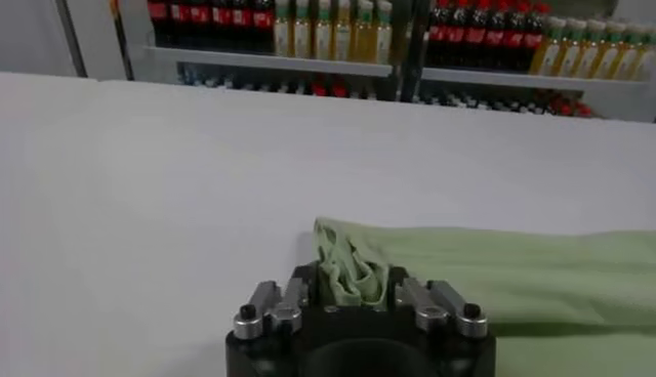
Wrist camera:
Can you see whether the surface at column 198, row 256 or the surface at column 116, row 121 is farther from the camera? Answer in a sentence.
The surface at column 116, row 121 sits farther back.
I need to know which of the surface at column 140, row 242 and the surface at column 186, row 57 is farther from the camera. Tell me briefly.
Probably the surface at column 186, row 57.
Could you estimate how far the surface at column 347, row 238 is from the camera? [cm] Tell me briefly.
Around 29.0 centimetres.
